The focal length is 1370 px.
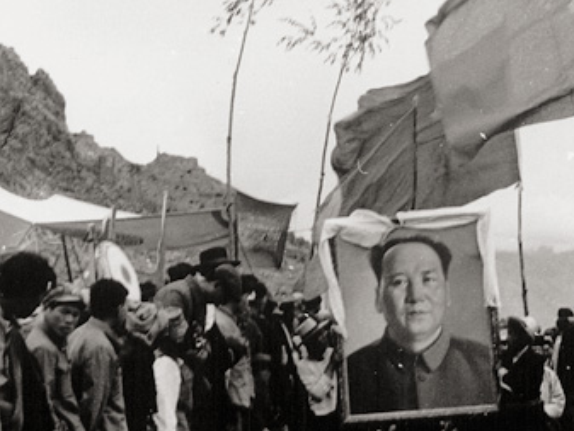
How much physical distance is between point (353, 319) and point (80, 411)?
380cm

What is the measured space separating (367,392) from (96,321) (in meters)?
3.62

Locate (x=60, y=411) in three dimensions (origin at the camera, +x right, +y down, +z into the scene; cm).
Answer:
(-119, 103, 725)

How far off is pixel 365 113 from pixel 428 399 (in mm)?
2863

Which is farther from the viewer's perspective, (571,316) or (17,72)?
(17,72)

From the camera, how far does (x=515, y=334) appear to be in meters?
11.9

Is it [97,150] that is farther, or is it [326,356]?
[97,150]

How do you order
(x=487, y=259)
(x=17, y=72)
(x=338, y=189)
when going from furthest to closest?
1. (x=17, y=72)
2. (x=338, y=189)
3. (x=487, y=259)

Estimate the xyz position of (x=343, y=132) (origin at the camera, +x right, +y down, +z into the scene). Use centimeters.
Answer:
(52, -77, 1271)

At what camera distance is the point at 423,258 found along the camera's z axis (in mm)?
10898

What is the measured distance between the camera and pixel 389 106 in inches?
481

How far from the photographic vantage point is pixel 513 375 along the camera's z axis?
11.6 m

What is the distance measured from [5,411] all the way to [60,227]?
8859 mm

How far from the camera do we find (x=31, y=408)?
6.85 metres

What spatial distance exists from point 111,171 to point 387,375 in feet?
112

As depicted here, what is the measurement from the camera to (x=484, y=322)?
1076cm

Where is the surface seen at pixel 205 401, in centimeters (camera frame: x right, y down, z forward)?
(-60, 138, 1017)

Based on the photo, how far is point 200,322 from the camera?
32.9 ft

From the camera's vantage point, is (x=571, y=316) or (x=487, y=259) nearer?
(x=487, y=259)

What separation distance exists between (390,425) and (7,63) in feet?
101

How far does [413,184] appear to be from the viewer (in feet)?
39.1

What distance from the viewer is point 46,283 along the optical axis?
6878 millimetres

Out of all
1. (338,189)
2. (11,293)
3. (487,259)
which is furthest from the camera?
(338,189)
